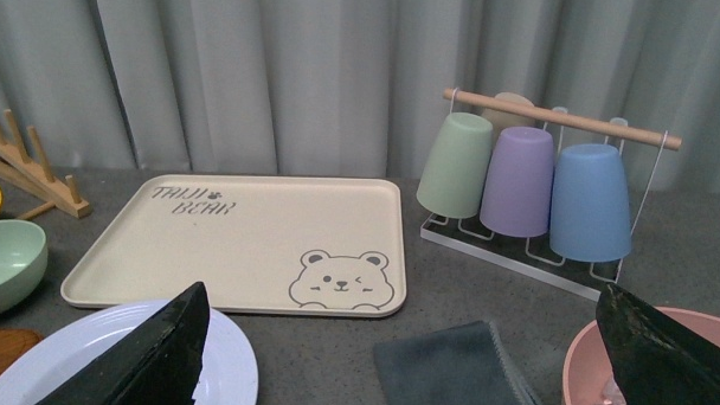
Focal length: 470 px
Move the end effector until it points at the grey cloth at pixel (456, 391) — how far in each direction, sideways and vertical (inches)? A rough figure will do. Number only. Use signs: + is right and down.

(3, 11)

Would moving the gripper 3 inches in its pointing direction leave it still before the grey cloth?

Yep.

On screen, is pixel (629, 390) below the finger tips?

Yep.

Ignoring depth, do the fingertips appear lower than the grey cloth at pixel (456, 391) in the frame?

Nope.

